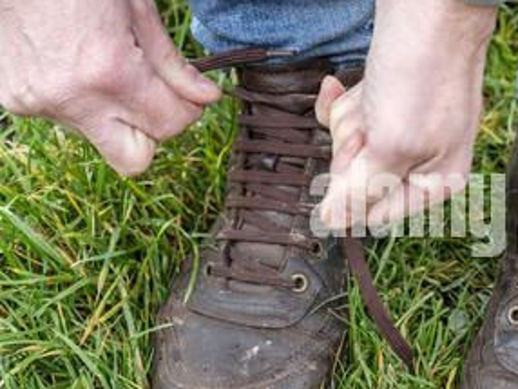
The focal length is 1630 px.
straight-line distance the brown leather hiking boot @ (261, 281) to the boot tongue @ (276, 102): 10 cm
